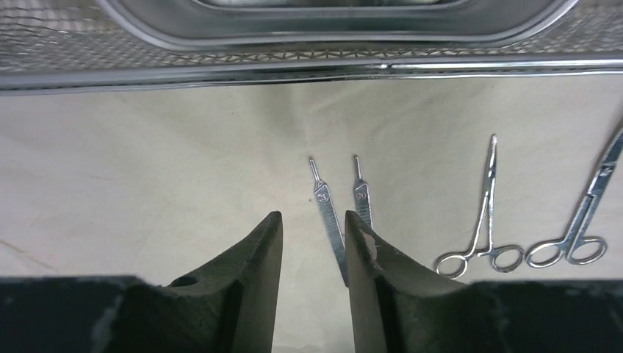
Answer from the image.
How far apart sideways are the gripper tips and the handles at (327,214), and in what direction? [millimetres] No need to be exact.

10 mm right

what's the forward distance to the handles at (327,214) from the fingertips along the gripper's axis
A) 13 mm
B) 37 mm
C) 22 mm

B

